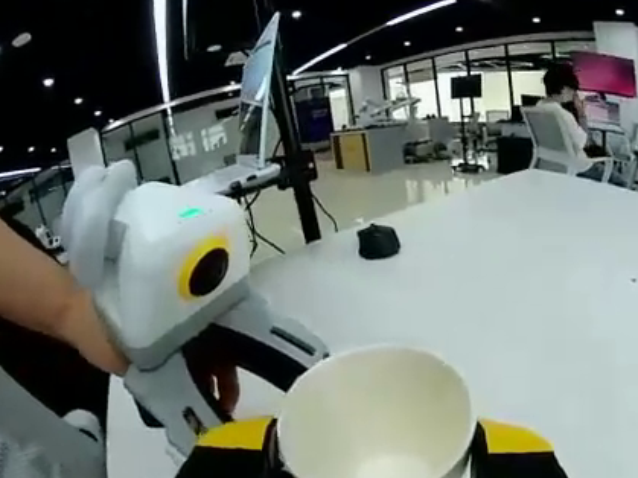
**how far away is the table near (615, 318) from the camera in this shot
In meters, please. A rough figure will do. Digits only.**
0.22

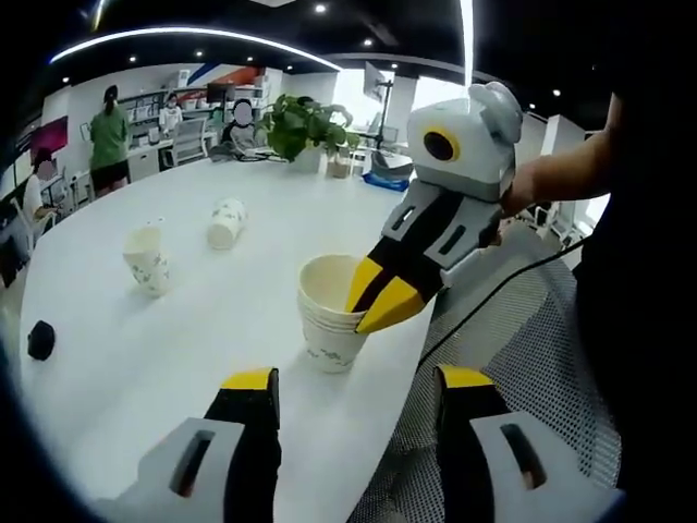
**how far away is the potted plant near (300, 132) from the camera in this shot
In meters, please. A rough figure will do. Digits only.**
0.69

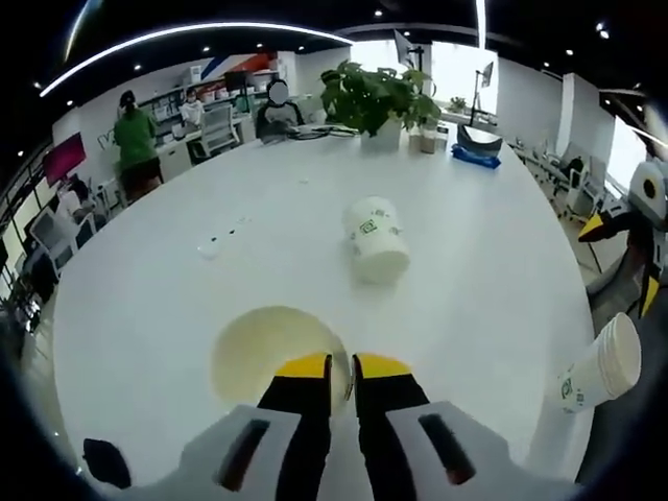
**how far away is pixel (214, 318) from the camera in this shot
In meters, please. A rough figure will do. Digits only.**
0.21

